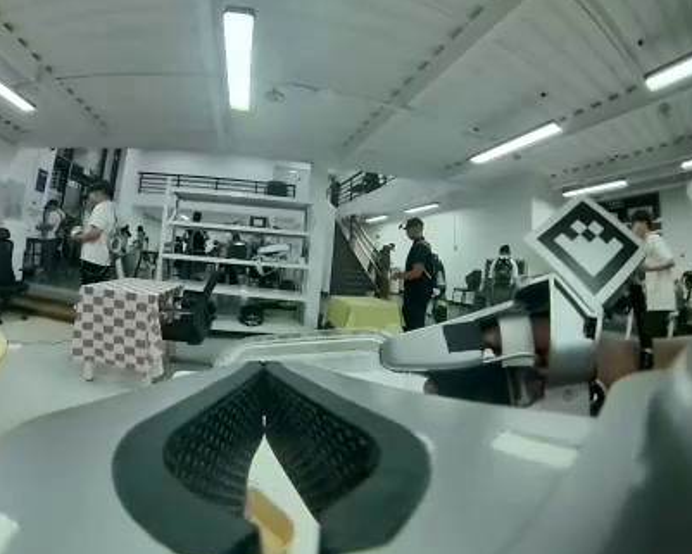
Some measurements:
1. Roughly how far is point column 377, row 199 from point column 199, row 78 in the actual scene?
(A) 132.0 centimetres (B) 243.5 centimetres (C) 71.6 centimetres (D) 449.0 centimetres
(D)
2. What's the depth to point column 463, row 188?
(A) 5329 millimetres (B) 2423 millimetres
(A)
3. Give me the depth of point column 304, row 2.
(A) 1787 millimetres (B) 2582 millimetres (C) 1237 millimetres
(C)
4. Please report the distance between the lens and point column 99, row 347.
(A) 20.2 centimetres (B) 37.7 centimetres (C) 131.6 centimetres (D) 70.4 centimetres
(C)
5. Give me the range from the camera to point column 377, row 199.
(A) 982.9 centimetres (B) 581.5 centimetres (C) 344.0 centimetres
(B)
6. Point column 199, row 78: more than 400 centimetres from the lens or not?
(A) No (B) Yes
(A)
